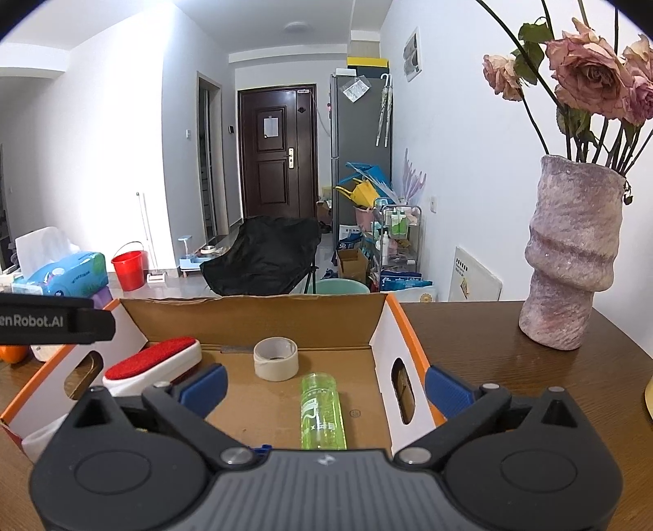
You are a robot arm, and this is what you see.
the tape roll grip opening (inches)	1.8
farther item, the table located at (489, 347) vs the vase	table
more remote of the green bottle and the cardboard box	cardboard box
